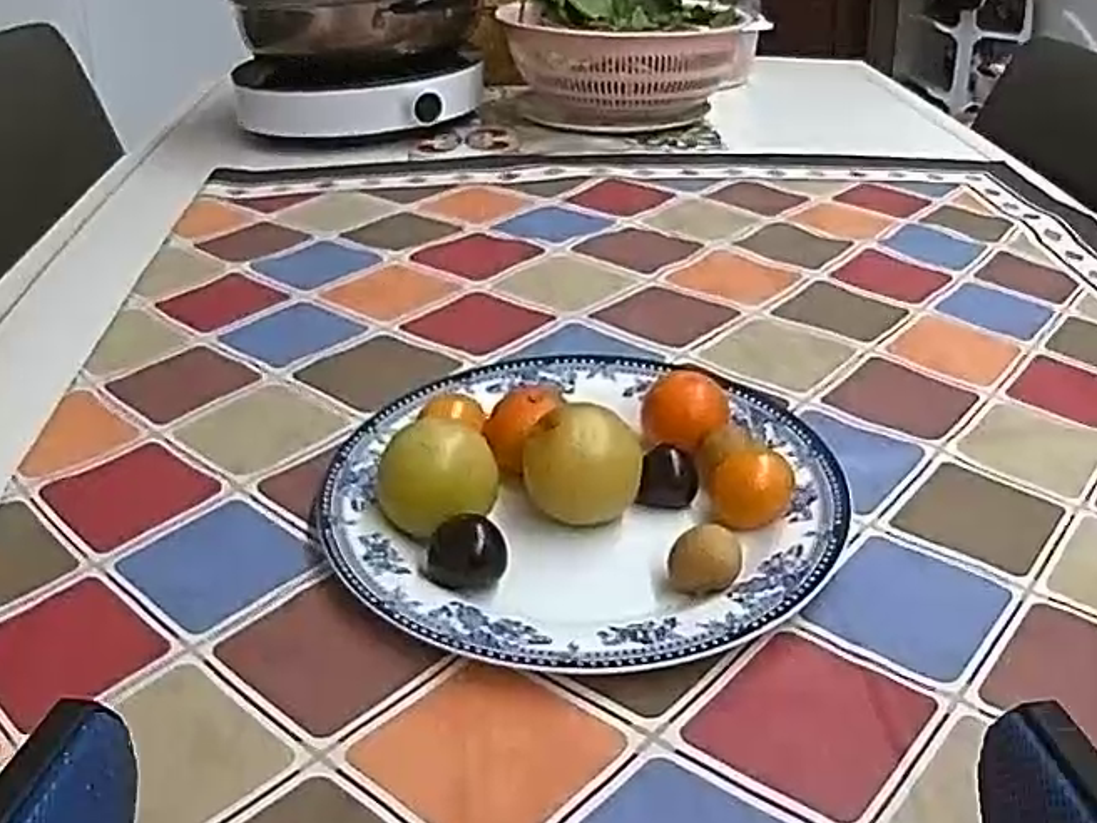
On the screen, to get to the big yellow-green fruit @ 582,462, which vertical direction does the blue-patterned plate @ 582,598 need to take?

Up

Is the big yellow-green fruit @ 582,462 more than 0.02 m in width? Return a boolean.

True

